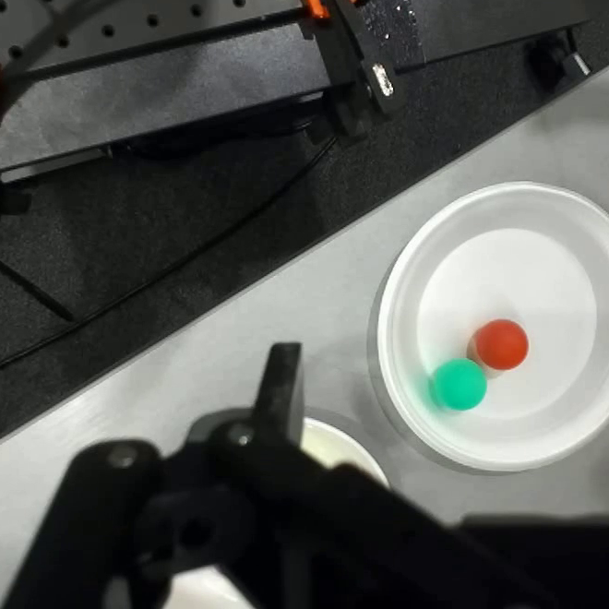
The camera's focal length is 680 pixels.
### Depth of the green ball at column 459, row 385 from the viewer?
49.6 centimeters

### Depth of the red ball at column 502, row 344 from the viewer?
50.0 centimeters

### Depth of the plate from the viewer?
53.8 centimeters

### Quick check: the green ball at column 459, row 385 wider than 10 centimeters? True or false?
False

